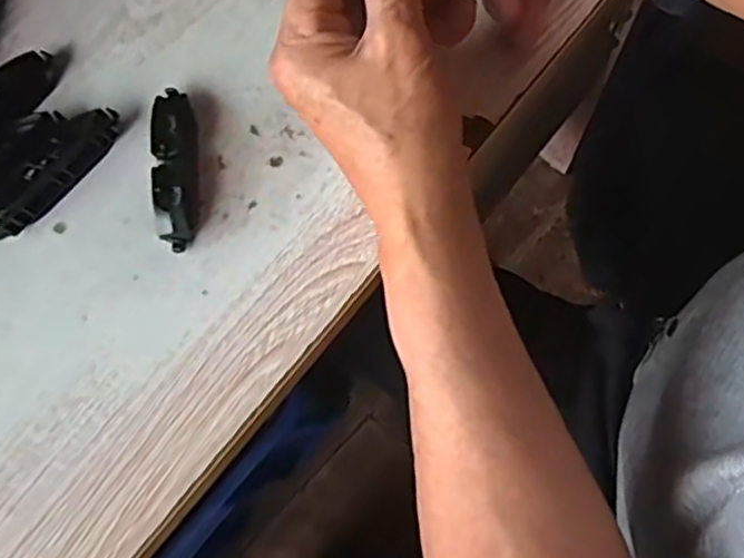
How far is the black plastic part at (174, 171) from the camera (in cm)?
35.4
